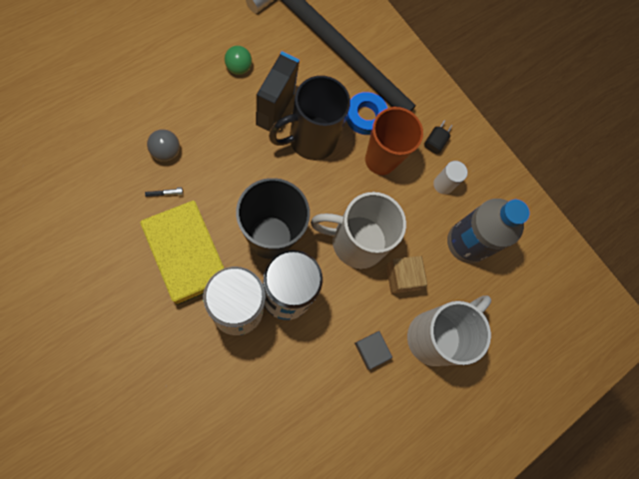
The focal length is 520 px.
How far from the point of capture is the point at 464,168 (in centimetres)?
70.7

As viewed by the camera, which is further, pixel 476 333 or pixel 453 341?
pixel 453 341

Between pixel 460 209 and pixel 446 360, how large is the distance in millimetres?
245

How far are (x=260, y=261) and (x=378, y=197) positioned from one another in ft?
0.597

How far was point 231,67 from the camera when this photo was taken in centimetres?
73.1

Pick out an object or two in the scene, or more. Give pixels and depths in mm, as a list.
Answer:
- can (292,283): 565 mm
- cup (272,216): 698 mm
- bottle (487,230): 626 mm
- block (373,350): 660 mm

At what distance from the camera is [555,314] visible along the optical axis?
72.3 centimetres

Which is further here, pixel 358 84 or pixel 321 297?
pixel 358 84

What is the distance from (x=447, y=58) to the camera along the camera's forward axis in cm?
161.7

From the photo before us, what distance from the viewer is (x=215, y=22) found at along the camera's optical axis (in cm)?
77.6

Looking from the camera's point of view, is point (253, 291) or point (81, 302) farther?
point (81, 302)

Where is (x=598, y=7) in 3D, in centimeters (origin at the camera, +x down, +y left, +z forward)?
(-78.7, -94.6, 174.6)

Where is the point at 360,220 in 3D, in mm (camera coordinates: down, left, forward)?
(-27, -58, 719)

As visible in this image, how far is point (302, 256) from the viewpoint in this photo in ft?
1.882

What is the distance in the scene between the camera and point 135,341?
0.645 metres

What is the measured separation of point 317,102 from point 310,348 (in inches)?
13.18

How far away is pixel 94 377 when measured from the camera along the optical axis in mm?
628

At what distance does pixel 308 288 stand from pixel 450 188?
283mm
